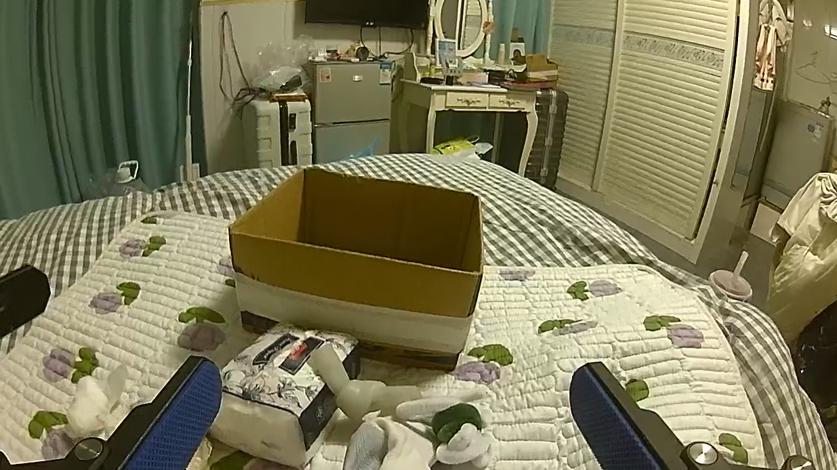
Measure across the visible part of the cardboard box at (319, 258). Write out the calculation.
Real size ~ 21.2 cm
Opposite edges: (230, 244), (479, 284)
Size in pixels = sqrt((479 - 230)**2 + (284 - 244)**2) = 252 px
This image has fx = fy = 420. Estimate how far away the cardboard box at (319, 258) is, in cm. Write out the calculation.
Depth = focal length * real size / size in pixels = 420 * 21.2 / 252 = 35.3 cm
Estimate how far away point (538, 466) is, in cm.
26.8
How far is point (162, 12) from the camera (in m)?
1.667
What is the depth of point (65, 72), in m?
1.508
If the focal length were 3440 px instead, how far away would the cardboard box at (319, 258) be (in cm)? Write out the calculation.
Depth = focal length * real size / size in pixels = 3440 * 21.2 / 252 = 289.4 cm
